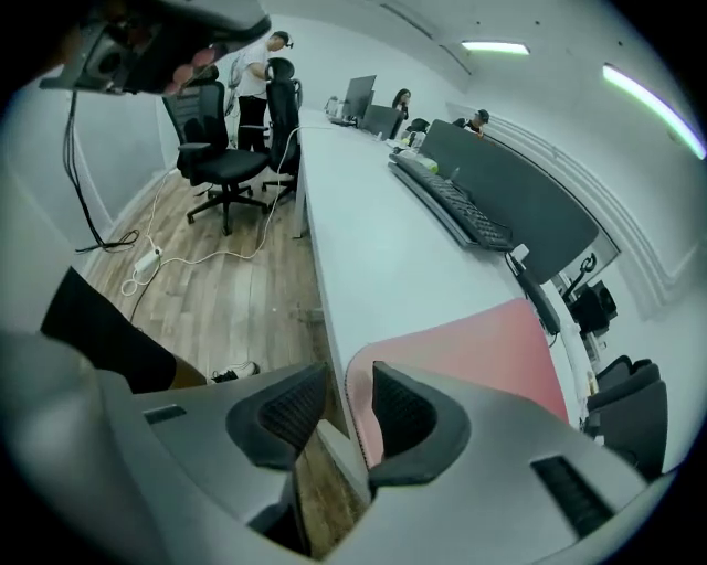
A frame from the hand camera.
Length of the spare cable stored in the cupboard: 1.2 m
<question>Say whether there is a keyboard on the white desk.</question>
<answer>Yes, there is a keyboard on the white desk.</answer>
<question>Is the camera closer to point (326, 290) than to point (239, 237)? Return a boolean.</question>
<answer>True</answer>
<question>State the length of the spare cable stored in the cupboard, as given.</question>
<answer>1.2 m</answer>
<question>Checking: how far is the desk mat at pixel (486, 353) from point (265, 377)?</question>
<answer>Approximately 21.9 cm.</answer>
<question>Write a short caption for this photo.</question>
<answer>Gripper's view of a busy office</answer>
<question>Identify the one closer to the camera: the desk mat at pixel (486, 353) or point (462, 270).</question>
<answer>The desk mat at pixel (486, 353).</answer>
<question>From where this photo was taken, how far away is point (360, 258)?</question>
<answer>Approximately 17.9 cm.</answer>
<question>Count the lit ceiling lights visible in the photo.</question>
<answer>There are two lit ceiling lights.</answer>
